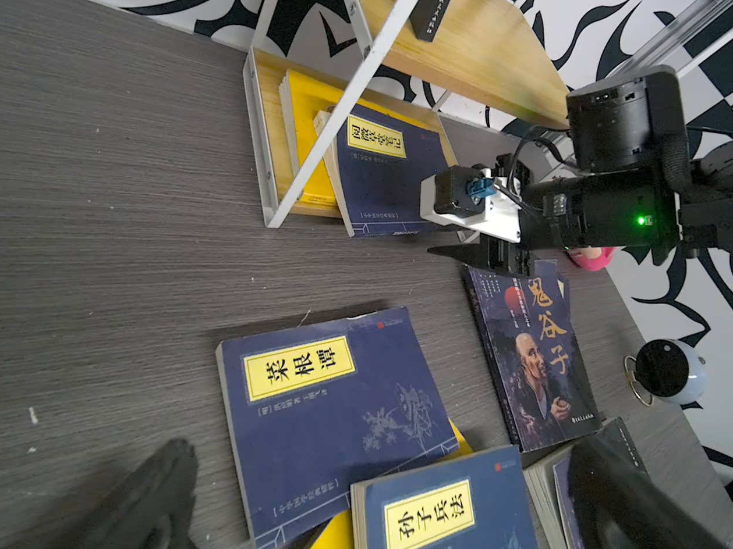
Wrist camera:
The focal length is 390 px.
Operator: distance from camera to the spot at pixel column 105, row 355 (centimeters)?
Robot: 27.6
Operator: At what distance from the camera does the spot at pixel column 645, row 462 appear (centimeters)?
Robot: 55.3
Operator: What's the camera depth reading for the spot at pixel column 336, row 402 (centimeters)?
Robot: 33.0
